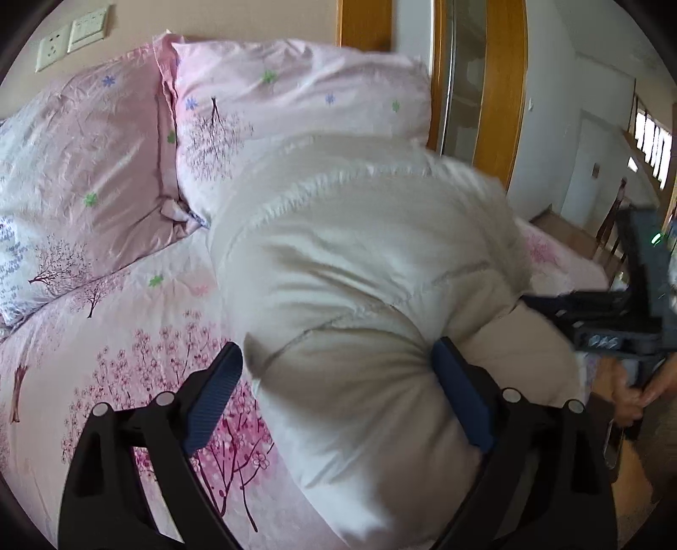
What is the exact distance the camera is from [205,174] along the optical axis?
34.9 cm

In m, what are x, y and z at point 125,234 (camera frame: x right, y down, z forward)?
(-0.317, -0.064, 0.291)

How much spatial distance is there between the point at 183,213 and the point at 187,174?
2.57 inches

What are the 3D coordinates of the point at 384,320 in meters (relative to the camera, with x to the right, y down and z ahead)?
(0.020, 0.018, 0.108)

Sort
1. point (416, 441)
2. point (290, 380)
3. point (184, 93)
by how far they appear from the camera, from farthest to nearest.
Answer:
point (184, 93) > point (290, 380) > point (416, 441)

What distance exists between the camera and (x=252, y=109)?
33.3cm

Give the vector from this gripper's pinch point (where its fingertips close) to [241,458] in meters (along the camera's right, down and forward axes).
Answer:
(-0.066, 0.091, 0.009)

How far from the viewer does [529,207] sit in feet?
6.253

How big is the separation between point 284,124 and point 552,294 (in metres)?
0.484

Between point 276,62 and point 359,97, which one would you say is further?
point 359,97

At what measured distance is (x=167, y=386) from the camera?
0.577 ft

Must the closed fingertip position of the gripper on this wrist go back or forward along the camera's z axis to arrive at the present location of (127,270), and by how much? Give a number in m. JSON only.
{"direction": "forward", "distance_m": 0.174}

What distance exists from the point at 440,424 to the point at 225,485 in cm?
14.9

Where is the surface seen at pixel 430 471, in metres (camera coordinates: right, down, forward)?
(0.030, 0.062, 0.063)

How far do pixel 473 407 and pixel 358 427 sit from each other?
4.0 cm

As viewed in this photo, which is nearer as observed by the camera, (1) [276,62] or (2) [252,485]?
(2) [252,485]

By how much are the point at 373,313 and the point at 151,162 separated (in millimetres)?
430

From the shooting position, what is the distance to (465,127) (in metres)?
1.312

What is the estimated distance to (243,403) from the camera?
176 millimetres

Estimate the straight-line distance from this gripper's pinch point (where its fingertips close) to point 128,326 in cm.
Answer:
25.6

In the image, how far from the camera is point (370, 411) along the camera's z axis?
8.4 centimetres

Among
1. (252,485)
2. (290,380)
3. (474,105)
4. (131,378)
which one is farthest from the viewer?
(474,105)

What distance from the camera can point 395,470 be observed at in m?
0.065

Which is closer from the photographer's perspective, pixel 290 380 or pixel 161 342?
pixel 290 380

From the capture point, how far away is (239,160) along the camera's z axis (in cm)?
35.5

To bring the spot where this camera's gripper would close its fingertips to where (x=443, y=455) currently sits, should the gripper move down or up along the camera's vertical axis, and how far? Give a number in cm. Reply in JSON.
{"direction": "down", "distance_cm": 2.4}

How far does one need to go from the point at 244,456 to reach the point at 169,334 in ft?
0.492
